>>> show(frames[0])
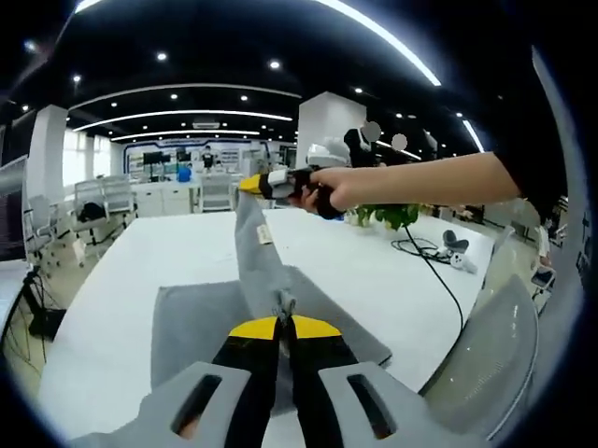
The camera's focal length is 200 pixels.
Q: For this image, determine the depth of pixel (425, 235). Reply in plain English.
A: 97.2 cm or so.
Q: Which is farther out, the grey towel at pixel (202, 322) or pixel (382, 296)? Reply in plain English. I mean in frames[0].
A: It's pixel (382, 296).
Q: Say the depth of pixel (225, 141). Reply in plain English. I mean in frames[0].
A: That's 561.4 cm.
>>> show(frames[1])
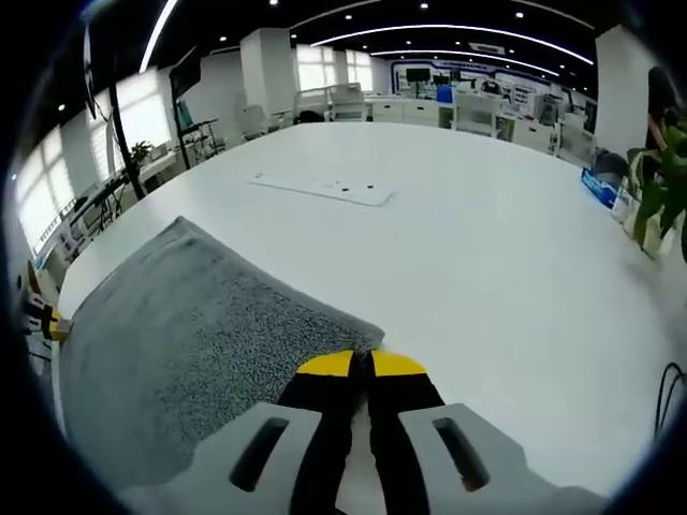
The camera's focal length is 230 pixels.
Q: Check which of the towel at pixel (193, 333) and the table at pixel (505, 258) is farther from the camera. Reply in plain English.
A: I think the table.
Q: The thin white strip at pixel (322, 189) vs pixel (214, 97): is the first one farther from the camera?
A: no
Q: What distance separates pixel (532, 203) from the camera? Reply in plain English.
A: It's 24.9 cm away.
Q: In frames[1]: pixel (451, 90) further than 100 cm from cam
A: yes
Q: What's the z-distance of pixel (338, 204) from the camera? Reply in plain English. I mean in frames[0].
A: That's 27.6 cm.
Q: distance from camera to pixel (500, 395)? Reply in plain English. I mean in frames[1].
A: Around 9.0 cm.
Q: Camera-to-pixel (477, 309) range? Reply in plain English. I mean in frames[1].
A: 14.0 cm.
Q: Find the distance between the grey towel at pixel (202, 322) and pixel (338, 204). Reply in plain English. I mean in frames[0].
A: Estimated: 32.3 cm.
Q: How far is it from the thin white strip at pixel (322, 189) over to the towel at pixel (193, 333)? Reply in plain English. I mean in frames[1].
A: I get 24.2 cm.
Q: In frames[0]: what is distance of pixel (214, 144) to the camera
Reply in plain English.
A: It's 546.4 cm away.
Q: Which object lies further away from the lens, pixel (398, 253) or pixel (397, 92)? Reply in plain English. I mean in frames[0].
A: It's pixel (397, 92).
